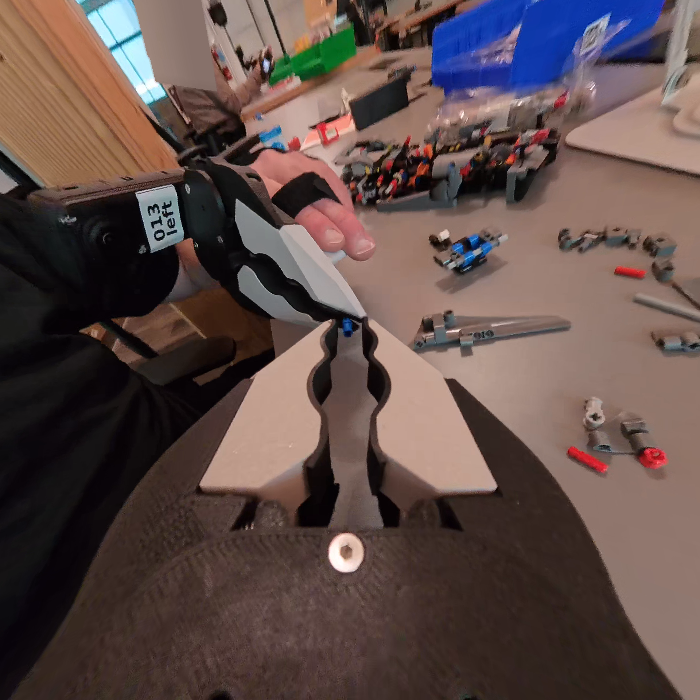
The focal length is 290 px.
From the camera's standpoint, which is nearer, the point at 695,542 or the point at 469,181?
the point at 695,542

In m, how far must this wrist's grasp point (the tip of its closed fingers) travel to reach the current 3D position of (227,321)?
0.706

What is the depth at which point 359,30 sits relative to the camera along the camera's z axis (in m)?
3.304

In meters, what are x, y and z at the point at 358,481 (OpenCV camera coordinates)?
(0.005, 0.080, 0.178)

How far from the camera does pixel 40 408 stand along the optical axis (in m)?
0.221

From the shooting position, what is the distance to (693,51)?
37.3 centimetres

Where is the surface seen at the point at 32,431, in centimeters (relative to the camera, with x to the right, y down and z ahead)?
(-22.7, 5.8, 21.0)

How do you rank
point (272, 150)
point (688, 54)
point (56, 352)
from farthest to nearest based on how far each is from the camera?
point (688, 54) → point (56, 352) → point (272, 150)

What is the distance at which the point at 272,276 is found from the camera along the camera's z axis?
0.193m

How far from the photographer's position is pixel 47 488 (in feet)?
0.663

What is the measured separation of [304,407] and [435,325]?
154mm

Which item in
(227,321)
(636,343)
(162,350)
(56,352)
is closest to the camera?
(636,343)

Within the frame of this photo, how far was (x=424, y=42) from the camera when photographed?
3.703 meters

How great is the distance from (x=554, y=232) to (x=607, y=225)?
0.117 feet

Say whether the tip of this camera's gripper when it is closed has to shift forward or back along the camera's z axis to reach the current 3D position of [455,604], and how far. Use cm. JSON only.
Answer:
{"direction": "back", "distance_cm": 10.9}

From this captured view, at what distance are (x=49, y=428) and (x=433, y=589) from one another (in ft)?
0.964

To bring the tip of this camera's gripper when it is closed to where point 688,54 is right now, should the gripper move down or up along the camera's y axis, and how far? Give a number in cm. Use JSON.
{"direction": "up", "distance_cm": 36.1}

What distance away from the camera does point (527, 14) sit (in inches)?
15.06

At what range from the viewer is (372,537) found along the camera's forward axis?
0.169ft

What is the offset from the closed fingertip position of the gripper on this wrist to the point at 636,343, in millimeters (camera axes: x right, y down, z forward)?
(169, 11, 22)

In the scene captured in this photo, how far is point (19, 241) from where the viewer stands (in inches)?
10.01

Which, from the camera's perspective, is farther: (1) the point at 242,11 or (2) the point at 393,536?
(1) the point at 242,11

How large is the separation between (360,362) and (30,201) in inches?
8.21

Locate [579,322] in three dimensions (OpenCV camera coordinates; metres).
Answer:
(0.152, -0.018, 0.195)

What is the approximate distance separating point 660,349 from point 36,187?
3.111ft

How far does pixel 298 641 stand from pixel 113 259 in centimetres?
21.8

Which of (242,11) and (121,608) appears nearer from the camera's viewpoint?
(121,608)
